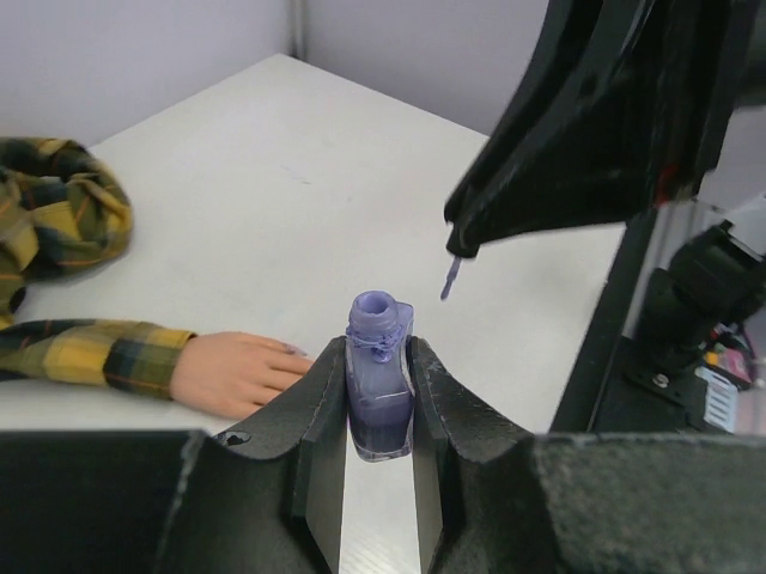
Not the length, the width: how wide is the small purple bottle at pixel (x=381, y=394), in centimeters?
Around 1.6 cm, I'd say.
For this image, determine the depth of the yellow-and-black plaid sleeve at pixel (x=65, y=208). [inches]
I'd say 19.6 in.
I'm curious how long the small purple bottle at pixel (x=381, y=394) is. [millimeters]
46 mm.
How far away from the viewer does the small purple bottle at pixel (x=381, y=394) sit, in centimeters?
11.5 cm.
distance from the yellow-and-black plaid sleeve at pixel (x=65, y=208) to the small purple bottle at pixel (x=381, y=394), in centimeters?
Straight line: 52.5 cm.
